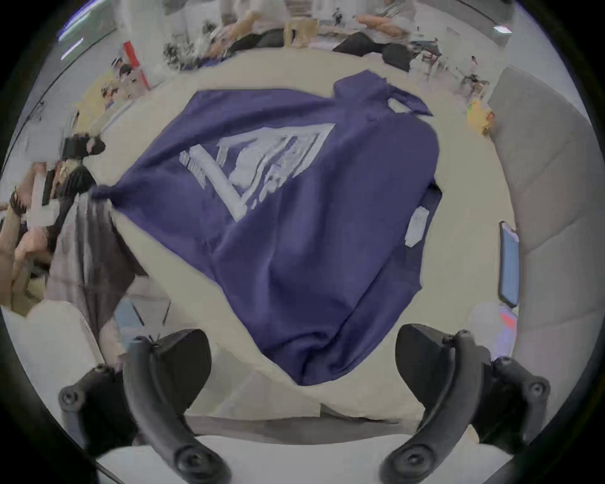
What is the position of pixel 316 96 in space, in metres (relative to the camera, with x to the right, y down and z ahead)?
(0.032, -0.337, 0.323)

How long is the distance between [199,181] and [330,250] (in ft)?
0.73

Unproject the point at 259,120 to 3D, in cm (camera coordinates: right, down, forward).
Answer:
(-8.1, -23.2, 28.3)

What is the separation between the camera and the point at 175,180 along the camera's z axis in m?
0.25

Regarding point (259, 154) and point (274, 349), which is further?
point (259, 154)

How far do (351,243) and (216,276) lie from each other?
15.9 cm

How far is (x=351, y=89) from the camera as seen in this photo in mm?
333

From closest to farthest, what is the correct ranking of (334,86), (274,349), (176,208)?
(274,349) → (176,208) → (334,86)

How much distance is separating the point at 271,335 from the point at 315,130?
31.5 centimetres

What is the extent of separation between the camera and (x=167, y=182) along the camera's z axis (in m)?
0.25

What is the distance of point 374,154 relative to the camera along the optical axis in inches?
9.53

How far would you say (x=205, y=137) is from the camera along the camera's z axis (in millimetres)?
275

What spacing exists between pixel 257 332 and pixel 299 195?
0.536ft

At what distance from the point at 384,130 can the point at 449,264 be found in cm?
24.7

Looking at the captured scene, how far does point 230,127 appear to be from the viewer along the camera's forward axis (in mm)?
280

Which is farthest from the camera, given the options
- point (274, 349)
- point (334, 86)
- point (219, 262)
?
point (334, 86)

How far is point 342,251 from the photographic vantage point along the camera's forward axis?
19.2 cm

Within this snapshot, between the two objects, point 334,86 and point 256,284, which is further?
point 334,86

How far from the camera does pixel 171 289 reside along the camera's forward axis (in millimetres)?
198

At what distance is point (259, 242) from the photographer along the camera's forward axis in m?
0.20

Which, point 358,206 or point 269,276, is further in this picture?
point 358,206

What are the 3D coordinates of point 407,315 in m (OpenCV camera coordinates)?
(0.120, 0.083, 0.173)

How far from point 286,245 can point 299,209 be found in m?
0.05
